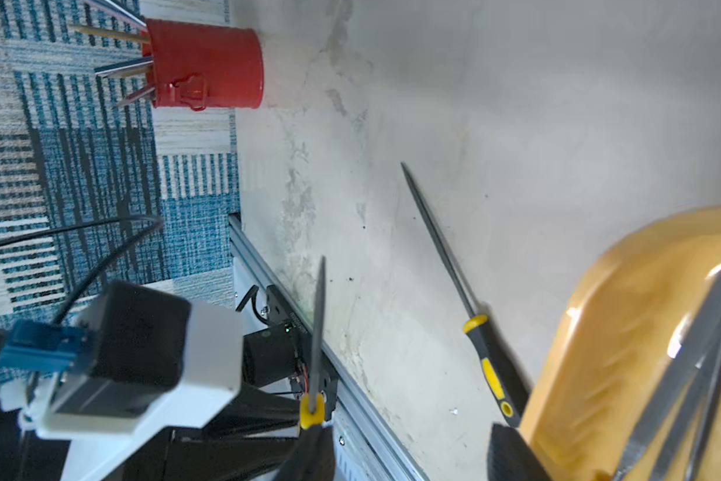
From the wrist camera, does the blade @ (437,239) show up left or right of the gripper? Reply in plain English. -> It's right for the blade @ (437,239).
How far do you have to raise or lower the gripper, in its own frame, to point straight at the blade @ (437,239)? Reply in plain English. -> Go 4.0 cm down.
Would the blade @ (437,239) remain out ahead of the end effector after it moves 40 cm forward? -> nope
